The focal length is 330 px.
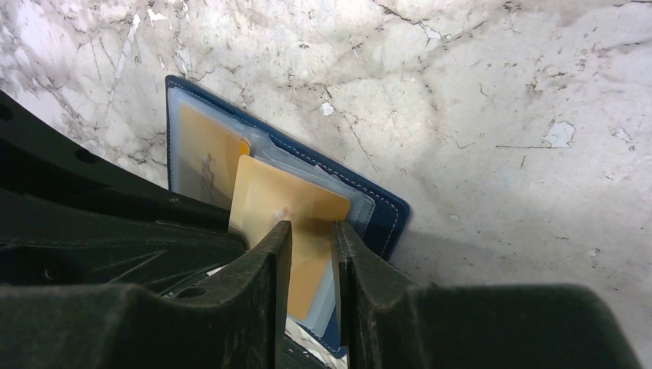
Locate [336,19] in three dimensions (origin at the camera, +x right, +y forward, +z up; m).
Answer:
(0.003, 0.125, 0.063)

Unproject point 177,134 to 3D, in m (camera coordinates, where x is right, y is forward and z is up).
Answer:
(-0.090, 0.197, 0.031)

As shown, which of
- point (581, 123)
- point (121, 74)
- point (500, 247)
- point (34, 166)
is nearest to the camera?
point (581, 123)

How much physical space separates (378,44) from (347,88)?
0.02m

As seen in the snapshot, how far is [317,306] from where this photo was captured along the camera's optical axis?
17.5 cm

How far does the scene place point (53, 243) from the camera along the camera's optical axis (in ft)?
0.41

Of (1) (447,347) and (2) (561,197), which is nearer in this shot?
(1) (447,347)

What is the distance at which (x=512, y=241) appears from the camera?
0.11m

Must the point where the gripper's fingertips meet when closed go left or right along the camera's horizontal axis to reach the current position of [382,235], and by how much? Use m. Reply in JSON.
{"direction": "right", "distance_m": 0.030}

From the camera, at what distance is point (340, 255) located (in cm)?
10.5

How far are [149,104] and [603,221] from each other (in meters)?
0.25

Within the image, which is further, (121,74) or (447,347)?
(121,74)

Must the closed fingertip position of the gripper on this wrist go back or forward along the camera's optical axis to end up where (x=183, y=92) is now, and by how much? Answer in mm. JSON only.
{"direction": "forward", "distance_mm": 38}

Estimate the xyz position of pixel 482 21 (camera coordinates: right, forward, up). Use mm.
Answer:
(45, 97, 49)

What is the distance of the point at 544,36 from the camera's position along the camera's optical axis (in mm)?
90

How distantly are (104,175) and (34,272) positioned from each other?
0.05m

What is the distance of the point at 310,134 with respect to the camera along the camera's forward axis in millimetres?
150

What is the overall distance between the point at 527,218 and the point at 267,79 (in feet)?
0.39

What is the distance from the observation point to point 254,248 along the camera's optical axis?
10.9 cm

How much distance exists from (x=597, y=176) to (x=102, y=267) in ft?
0.61

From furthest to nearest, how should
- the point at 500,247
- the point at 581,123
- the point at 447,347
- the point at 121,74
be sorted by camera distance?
the point at 121,74, the point at 500,247, the point at 581,123, the point at 447,347

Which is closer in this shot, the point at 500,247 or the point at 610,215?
the point at 610,215

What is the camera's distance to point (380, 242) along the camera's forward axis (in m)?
0.14

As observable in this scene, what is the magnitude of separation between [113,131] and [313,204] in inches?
8.64

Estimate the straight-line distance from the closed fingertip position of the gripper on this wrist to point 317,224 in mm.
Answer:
6

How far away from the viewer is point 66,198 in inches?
5.79

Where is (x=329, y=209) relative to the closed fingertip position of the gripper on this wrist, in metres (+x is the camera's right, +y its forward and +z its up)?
(0.007, 0.000, 0.008)
